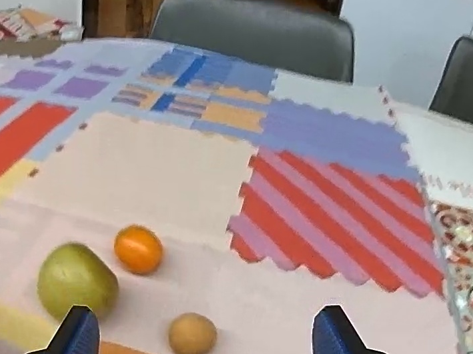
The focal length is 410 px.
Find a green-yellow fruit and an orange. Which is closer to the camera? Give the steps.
Green-yellow fruit: at (75, 277), depth ≈ 21.8 cm
Orange: at (138, 247), depth ≈ 26.8 cm
Depths: 21.8 < 26.8
Closer: green-yellow fruit
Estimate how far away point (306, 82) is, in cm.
63.4
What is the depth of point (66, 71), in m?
0.569
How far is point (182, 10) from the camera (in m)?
0.689
